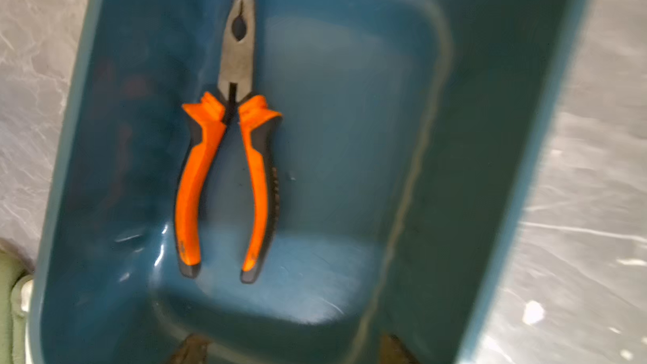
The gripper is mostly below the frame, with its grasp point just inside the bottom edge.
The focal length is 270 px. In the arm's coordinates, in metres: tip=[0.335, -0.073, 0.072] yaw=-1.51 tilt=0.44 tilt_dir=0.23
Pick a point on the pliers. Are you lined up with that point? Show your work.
Pliers: pixel (212, 113)
Where the gripper would land: (296, 282)
Gap right in the picture: about -0.044 m
Gap up in the picture: about 0.091 m
Picture right, in the arm's axes = (cos(yaw), sin(yaw)) = (cos(-1.51), sin(-1.51)) = (0.061, -0.998)
Picture up, in the arm's axes = (-sin(yaw), cos(yaw)) = (0.998, 0.061)
Move = gap right * picture right + gap up * picture up = -0.044 * (0.061, -0.998) + 0.091 * (0.998, 0.061) = (0.088, 0.049) m
New position = tip + move = (0.335, -0.073) + (0.088, 0.049) = (0.423, -0.024) m
Distance to move = sqrt(0.088^2 + 0.049^2) = 0.101 m
Lined up (within 0.02 m)? 0.101 >= 0.02, so no
